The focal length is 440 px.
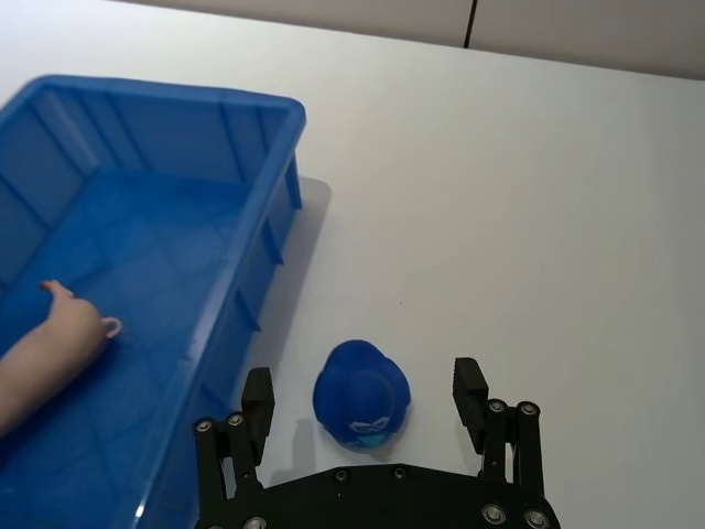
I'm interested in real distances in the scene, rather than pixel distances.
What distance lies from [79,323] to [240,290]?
3.43 inches

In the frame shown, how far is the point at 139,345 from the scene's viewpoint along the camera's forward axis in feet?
0.802

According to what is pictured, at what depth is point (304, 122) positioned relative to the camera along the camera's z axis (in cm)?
25.3

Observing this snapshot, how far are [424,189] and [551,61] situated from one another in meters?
0.223

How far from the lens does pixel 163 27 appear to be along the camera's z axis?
0.455 m

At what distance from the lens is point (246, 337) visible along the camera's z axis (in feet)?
0.784

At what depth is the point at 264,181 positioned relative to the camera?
0.223 metres

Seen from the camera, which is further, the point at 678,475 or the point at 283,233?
the point at 283,233

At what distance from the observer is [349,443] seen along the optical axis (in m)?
0.201

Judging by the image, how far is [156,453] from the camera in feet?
0.488

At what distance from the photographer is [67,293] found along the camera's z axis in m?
0.234

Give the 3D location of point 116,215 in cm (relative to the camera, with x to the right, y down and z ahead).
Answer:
(-16.2, -3.4, 30.0)

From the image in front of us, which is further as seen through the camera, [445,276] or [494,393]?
[445,276]

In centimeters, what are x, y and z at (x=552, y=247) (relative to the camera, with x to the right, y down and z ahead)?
(13.4, -1.2, 28.5)

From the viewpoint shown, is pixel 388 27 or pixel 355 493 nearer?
pixel 355 493

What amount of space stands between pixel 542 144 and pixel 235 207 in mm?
242

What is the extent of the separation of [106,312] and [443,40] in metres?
0.388
